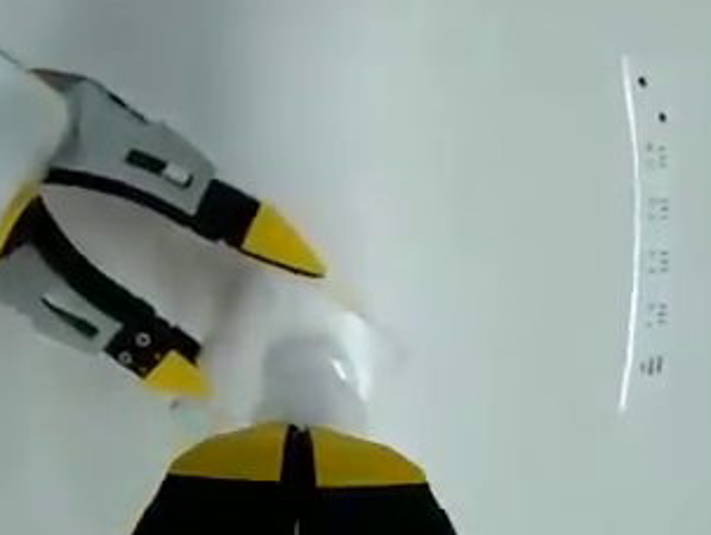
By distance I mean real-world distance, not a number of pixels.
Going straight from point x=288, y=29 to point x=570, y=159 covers 222 mm.
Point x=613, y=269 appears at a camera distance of 349 mm.
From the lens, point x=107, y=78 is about 280 mm away.
